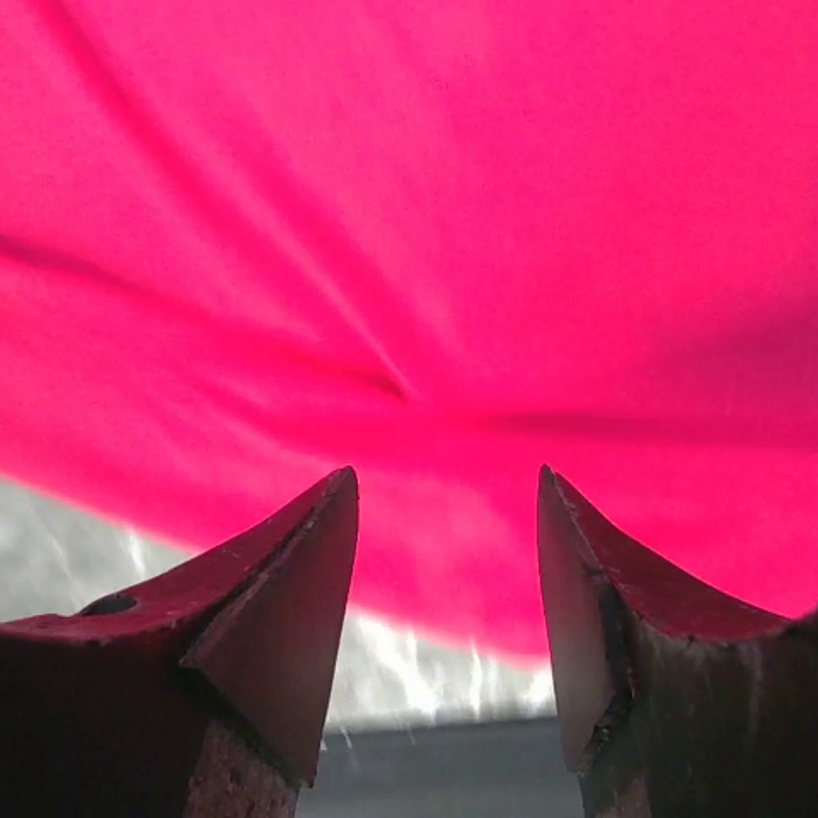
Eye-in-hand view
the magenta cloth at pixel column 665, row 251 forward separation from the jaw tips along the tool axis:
0.066 m.
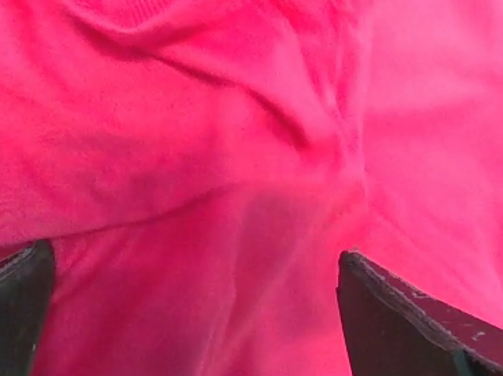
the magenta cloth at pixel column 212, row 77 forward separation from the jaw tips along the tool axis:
0.049 m.
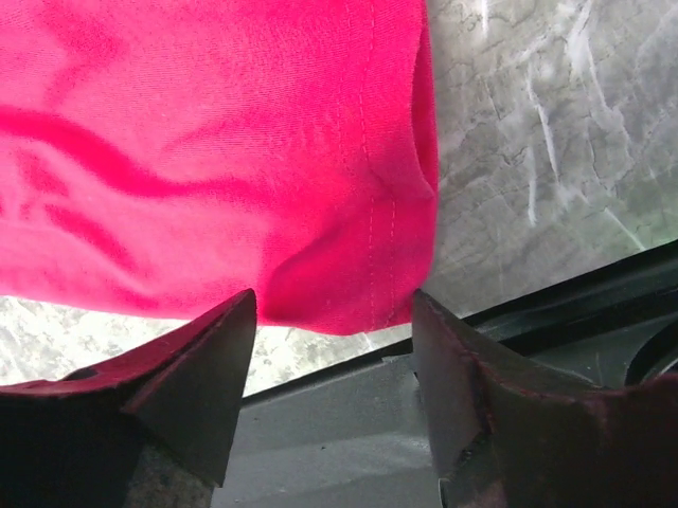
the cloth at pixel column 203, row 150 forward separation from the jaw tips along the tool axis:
0.027 m.
